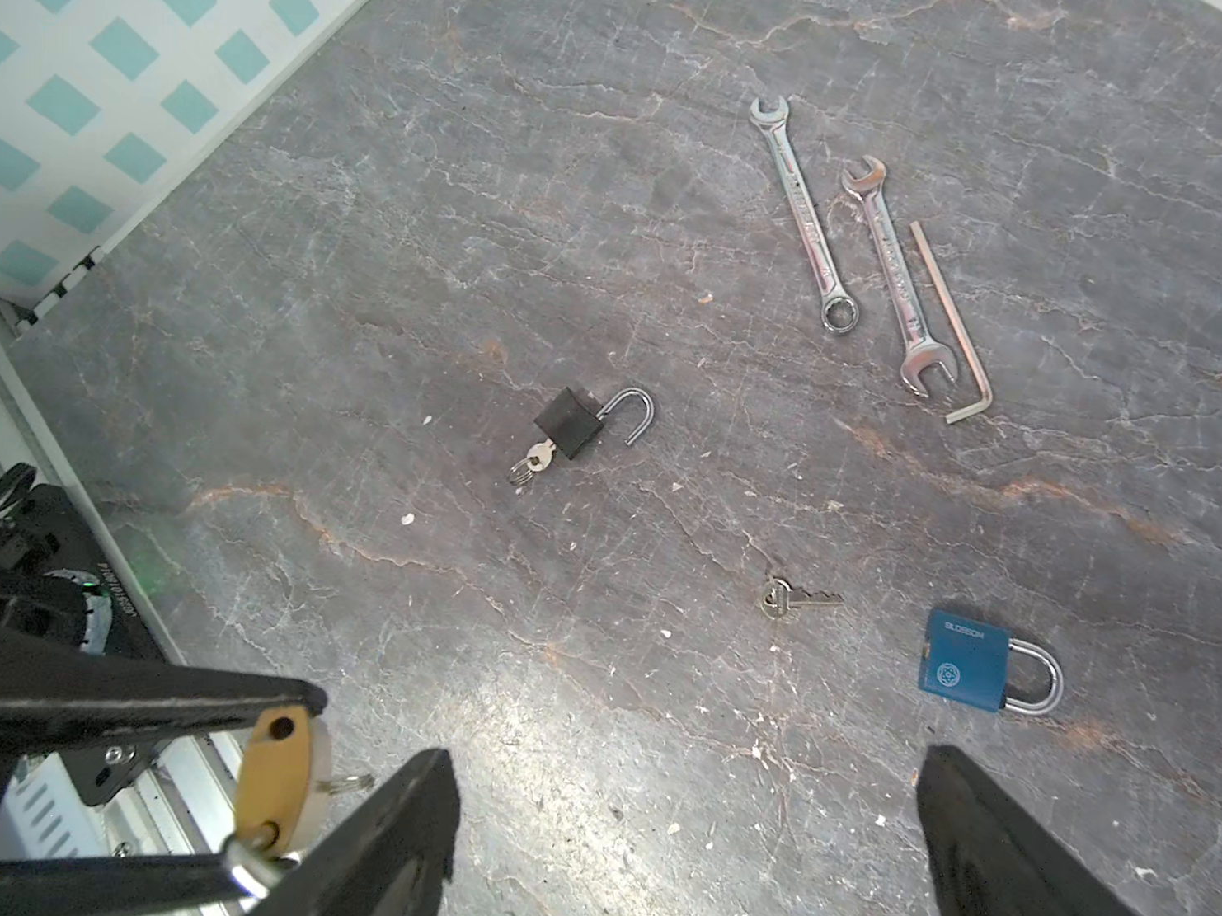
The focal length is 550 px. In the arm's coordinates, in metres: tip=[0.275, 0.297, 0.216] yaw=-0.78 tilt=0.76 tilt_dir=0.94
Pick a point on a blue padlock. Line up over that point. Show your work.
Blue padlock: pixel (965, 659)
Where the gripper would land: (736, 694)
Error right in the image ≈ 0.111 m
Error up in the image ≈ 0.016 m
Image right, in the arm's axes = (cos(yaw), sin(yaw)) = (cos(-0.78), sin(-0.78)) = (0.711, -0.703)
Image up, in the arm's axes = (-sin(yaw), cos(yaw)) = (0.703, 0.711)
Move = error right × image right + error up × image up = 0.111 × (0.711, -0.703) + 0.016 × (0.703, 0.711) = (0.090, -0.067) m
New position = tip + move = (0.275, 0.297) + (0.090, -0.067) = (0.365, 0.230) m
Length of the move = √(0.090² + (-0.067)²) = 0.112 m
Lined up before moving (within 0.02 m)? 0.112 ≥ 0.02, so no
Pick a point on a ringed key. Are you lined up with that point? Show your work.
Ringed key: pixel (530, 466)
Where the gripper would land: (736, 694)
Error right in the image ≈ -0.118 m
Error up in the image ≈ 0.119 m
Image right, in the arm's axes = (cos(yaw), sin(yaw)) = (cos(-0.78), sin(-0.78)) = (0.711, -0.703)
Image up, in the arm's axes = (-sin(yaw), cos(yaw)) = (0.703, 0.711)
Move = error right × image right + error up × image up = -0.118 × (0.711, -0.703) + 0.119 × (0.703, 0.711) = (0.000, 0.168) m
New position = tip + move = (0.275, 0.297) + (0.000, 0.168) = (0.275, 0.465) m
Length of the move = √(0.000² + 0.168²) = 0.168 m
Lined up (within 0.02 m)? 0.168 ≥ 0.02, so no
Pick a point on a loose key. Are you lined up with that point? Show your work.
Loose key: pixel (792, 597)
Where the gripper would land: (736, 694)
Error right in the image ≈ 0.032 m
Error up in the image ≈ 0.046 m
Image right, in the arm's axes = (cos(yaw), sin(yaw)) = (cos(-0.78), sin(-0.78)) = (0.711, -0.703)
Image up, in the arm's axes = (-sin(yaw), cos(yaw)) = (0.703, 0.711)
Move = error right × image right + error up × image up = 0.032 × (0.711, -0.703) + 0.046 × (0.703, 0.711) = (0.055, 0.010) m
New position = tip + move = (0.275, 0.297) + (0.055, 0.010) = (0.330, 0.307) m
Length of the move = √(0.055² + 0.010²) = 0.056 m
Lined up (within 0.02 m)? 0.056 ≥ 0.02, so no
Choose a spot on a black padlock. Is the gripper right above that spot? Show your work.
Black padlock: pixel (571, 421)
Where the gripper would land: (736, 694)
Error right in the image ≈ -0.092 m
Error up in the image ≈ 0.141 m
Image right, in the arm's axes = (cos(yaw), sin(yaw)) = (cos(-0.78), sin(-0.78)) = (0.711, -0.703)
Image up, in the arm's axes = (-sin(yaw), cos(yaw)) = (0.703, 0.711)
Move = error right × image right + error up × image up = -0.092 × (0.711, -0.703) + 0.141 × (0.703, 0.711) = (0.034, 0.165) m
New position = tip + move = (0.275, 0.297) + (0.034, 0.165) = (0.309, 0.462) m
Length of the move = √(0.034² + 0.165²) = 0.168 m
Lined up (within 0.02 m)? 0.168 ≥ 0.02, so no
